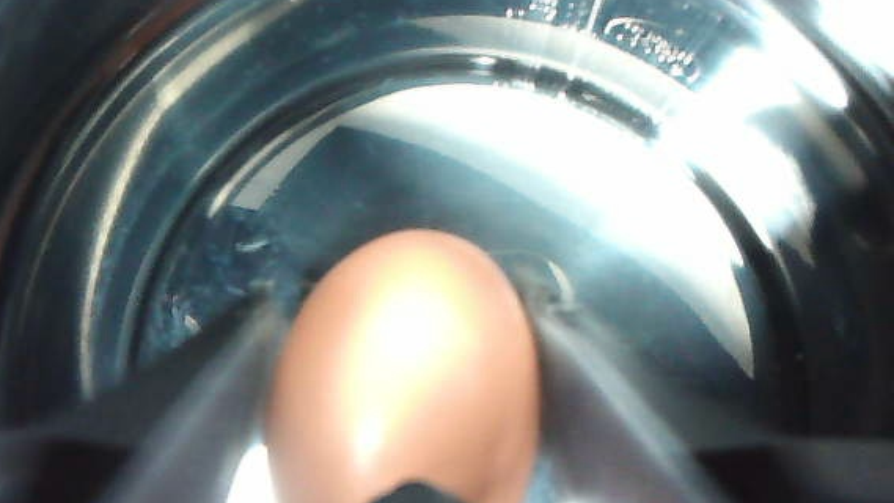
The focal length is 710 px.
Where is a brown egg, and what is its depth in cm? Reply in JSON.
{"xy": [407, 382], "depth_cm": 9.2}
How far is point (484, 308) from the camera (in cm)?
10.2
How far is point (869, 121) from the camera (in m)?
0.133
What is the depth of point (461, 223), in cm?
16.9
